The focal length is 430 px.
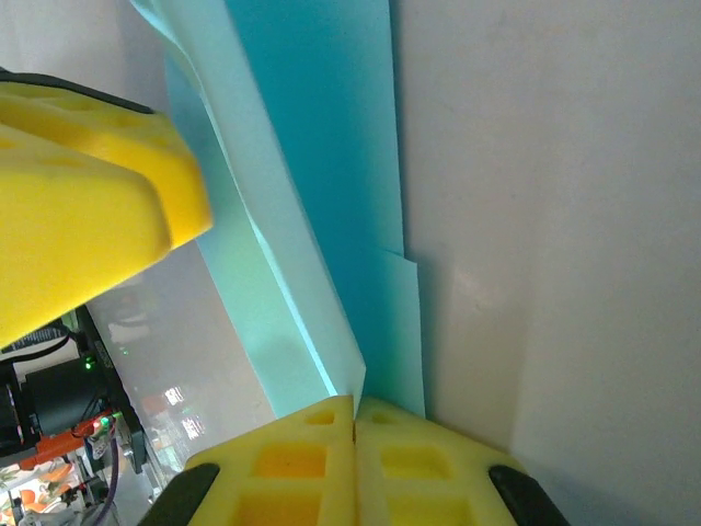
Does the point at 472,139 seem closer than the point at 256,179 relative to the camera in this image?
Yes

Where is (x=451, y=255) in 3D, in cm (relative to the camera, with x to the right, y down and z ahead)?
(1.6, -0.1, 6.8)

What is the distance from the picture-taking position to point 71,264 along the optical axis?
0.068 metres

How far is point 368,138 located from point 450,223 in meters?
0.020

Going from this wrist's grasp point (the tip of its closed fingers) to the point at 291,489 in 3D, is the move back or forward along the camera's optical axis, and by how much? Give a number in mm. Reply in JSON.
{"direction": "back", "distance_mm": 35}

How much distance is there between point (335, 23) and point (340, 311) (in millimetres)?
52

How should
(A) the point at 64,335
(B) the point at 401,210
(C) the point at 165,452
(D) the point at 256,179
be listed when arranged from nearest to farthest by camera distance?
1. (B) the point at 401,210
2. (D) the point at 256,179
3. (C) the point at 165,452
4. (A) the point at 64,335

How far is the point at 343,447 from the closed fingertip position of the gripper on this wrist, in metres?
0.026

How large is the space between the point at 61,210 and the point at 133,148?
24 mm

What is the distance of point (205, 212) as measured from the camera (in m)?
0.088

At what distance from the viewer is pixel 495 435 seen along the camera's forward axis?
0.229 ft

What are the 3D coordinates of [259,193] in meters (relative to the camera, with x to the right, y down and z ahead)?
(-0.020, -0.016, 0.097)

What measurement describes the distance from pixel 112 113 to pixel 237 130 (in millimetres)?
34

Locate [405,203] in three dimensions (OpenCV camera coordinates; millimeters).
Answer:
(10, -10, 73)

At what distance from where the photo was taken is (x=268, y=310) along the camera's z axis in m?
0.118

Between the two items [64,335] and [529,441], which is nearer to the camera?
[529,441]

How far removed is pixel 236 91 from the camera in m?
0.092

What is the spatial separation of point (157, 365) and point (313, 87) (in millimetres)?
228

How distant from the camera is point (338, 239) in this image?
8.5 centimetres

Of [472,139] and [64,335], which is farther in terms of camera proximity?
[64,335]

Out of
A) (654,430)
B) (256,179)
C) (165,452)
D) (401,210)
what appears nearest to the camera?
(654,430)

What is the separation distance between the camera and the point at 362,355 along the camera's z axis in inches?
3.42

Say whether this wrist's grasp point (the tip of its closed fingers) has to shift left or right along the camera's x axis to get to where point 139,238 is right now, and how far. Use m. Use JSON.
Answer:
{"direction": "left", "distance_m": 0.036}

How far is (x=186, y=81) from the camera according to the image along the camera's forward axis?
0.120 meters

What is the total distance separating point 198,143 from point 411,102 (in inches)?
3.16

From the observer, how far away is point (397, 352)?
0.081 meters

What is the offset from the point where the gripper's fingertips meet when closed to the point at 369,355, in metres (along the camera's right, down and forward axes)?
(0.003, -0.015, -0.007)
